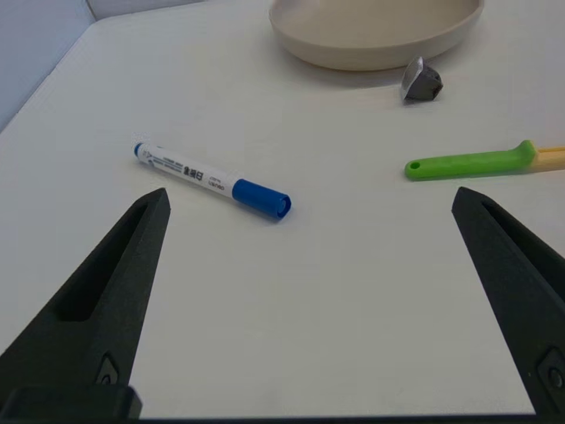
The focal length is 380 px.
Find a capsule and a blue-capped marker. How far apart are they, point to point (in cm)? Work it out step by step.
Capsule: at (421, 80), depth: about 29.8 cm
Blue-capped marker: at (212, 180), depth: about 26.8 cm
Gap in the image plane: about 17.9 cm
Depth gap = 29.8 - 26.8 = 3.0 cm
Total distance = sqrt(gap in the image plane^2 + depth gap^2) = sqrt(17.9^2 + 3.0^2) = 18.1 cm
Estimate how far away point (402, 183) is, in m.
0.255
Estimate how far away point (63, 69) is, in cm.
47.2
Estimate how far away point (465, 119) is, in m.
0.289
